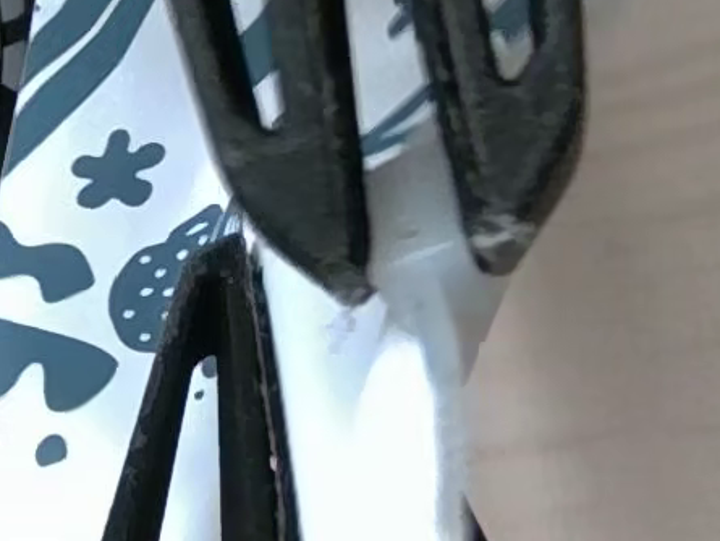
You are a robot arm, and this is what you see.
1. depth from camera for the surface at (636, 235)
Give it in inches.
About 10.0 in.
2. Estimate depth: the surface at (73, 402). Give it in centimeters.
About 11.6 cm.
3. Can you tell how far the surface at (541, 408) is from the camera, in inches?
About 9.9 in.
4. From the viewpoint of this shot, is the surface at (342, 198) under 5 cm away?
No.
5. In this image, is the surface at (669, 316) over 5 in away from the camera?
Yes.
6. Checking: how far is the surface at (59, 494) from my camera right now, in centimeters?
About 11.1 cm.
